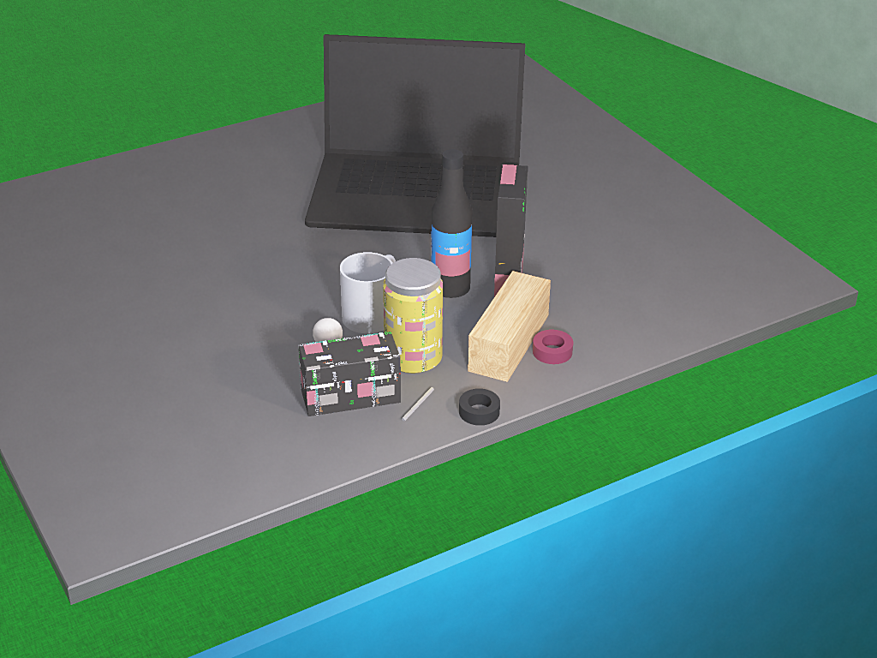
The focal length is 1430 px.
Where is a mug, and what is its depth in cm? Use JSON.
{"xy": [363, 291], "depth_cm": 204.0}
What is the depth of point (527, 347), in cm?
205.6
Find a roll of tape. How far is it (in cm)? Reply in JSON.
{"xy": [479, 414], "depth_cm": 190.9}
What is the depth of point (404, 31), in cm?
510.8
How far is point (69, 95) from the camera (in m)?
4.69
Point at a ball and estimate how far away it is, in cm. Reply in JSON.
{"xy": [327, 330], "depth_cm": 202.8}
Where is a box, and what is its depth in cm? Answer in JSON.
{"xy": [349, 373], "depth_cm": 190.5}
